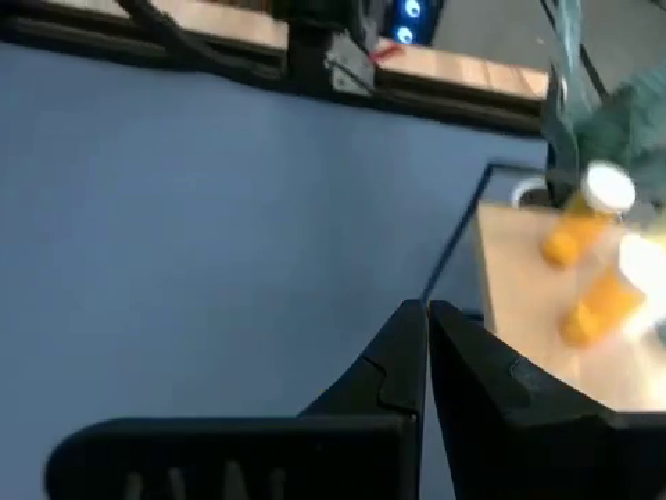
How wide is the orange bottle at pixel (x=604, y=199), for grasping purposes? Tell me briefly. Close to 0.024 m.
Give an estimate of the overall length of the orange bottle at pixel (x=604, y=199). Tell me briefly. Best guess, 0.064 m.
